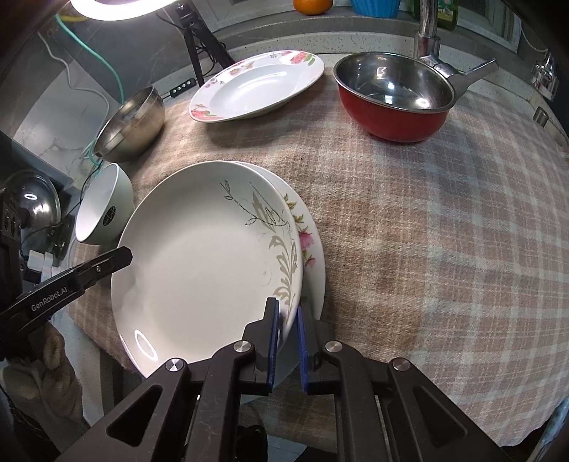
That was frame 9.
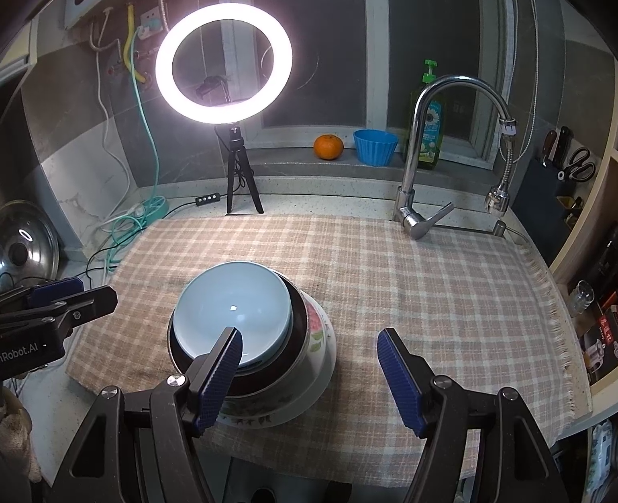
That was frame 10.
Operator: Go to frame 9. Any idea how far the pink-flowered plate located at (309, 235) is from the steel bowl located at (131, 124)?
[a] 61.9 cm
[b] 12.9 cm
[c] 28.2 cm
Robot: [c] 28.2 cm
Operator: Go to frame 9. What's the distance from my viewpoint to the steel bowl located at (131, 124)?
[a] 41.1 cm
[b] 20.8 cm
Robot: [b] 20.8 cm
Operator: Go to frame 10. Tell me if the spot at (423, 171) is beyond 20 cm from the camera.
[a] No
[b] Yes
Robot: [b] Yes
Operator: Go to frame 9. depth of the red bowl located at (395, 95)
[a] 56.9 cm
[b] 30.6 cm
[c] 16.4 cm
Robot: [c] 16.4 cm
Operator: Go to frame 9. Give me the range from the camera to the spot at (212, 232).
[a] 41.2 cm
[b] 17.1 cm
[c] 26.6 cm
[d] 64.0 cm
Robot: [b] 17.1 cm
